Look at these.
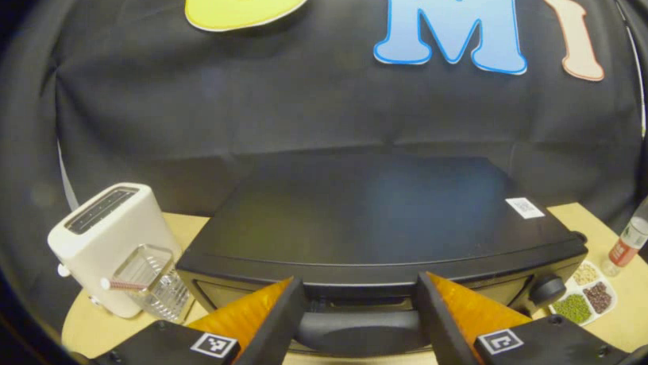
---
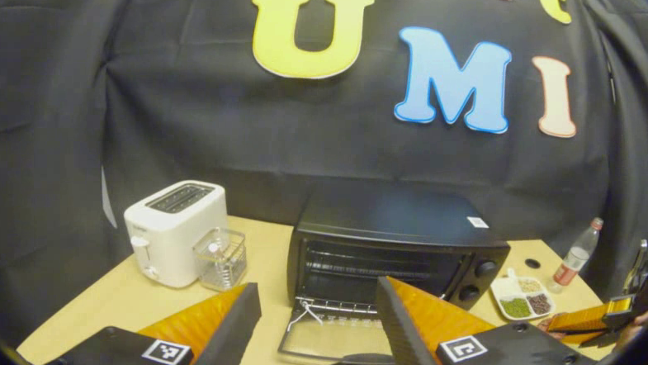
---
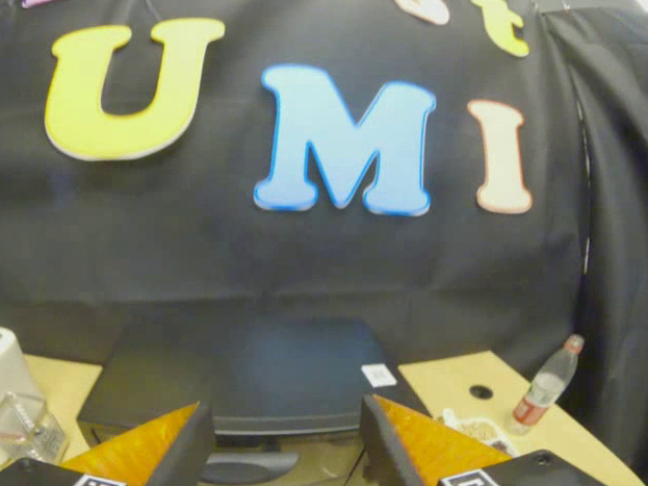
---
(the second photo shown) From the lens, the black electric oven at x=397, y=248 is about 35 cm away.
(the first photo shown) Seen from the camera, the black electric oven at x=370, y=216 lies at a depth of 22 cm.
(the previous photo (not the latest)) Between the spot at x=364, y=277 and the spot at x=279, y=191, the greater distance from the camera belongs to the spot at x=279, y=191.
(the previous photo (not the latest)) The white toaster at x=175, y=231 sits 39 cm from the camera.
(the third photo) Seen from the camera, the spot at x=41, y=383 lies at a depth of 37 cm.
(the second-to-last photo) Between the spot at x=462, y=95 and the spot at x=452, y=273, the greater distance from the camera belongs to the spot at x=462, y=95.
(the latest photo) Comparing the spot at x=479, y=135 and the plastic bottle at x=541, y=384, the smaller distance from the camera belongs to the plastic bottle at x=541, y=384.
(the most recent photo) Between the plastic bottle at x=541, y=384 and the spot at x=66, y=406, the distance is 75 cm.
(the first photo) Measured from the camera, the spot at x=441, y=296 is 11 cm away.
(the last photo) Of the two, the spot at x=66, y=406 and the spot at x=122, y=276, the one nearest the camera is the spot at x=66, y=406.
